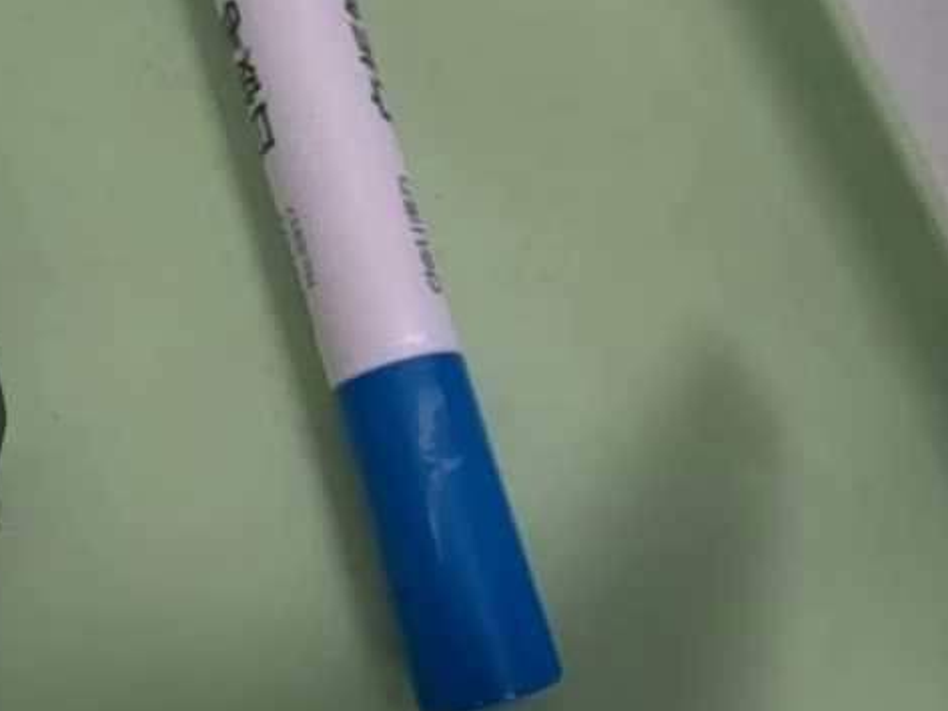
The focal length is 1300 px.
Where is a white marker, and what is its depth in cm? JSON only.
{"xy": [480, 649], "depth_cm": 13.5}
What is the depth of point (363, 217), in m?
0.141
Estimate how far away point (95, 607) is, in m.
0.146
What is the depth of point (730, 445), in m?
0.155
